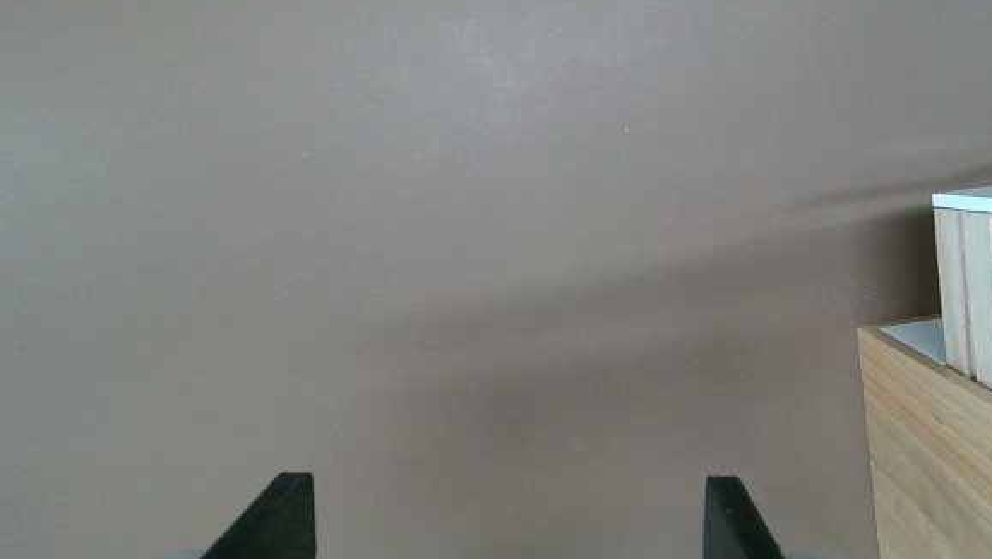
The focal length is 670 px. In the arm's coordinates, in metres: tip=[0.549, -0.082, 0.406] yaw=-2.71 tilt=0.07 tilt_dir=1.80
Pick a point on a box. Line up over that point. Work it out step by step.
Box: at (984, 480)
Going straight down, the gripper lands at: (548, 237)
Offset right in the image: about 0.280 m
Offset up in the image: about -0.136 m
Image right, in the arm's axes = (cos(yaw), sin(yaw)) = (cos(-2.71), sin(-2.71)) = (-0.908, -0.418)
Image up, in the arm's axes = (-sin(yaw), cos(yaw)) = (0.418, -0.908)
Move = offset right * image right + offset up * image up = 0.280 * (-0.908, -0.418) + (-0.136) * (0.418, -0.908) = (-0.311, 0.006) m
Target = tip + move = (0.549, -0.082) + (-0.311, 0.006) = (0.238, -0.076) m
Distance to move = sqrt((-0.311)^2 + 0.006^2) = 0.311 m
Lined up before moving (within 0.02 m)? 0.311 >= 0.02, so no
